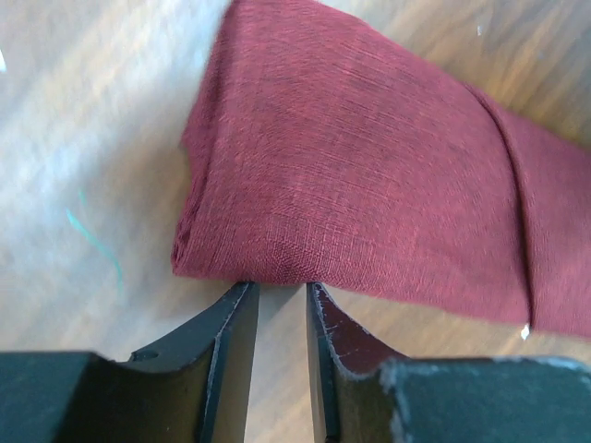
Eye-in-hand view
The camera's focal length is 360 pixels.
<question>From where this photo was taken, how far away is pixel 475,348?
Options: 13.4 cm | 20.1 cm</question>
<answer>20.1 cm</answer>
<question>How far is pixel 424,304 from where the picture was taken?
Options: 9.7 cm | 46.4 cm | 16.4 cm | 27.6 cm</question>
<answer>16.4 cm</answer>
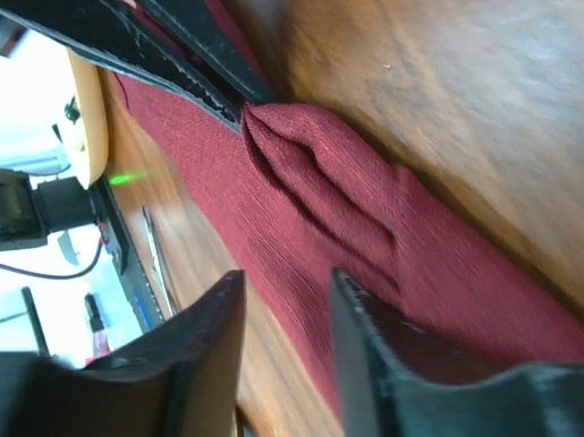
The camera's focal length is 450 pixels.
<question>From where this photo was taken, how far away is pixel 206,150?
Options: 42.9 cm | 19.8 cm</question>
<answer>19.8 cm</answer>
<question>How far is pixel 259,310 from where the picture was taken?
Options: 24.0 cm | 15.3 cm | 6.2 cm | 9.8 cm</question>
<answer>24.0 cm</answer>
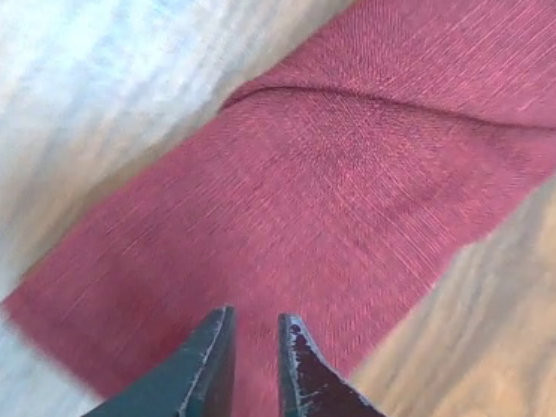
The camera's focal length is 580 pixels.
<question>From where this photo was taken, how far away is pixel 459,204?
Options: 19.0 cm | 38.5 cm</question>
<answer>19.0 cm</answer>
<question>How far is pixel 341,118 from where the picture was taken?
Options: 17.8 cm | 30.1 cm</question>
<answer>17.8 cm</answer>
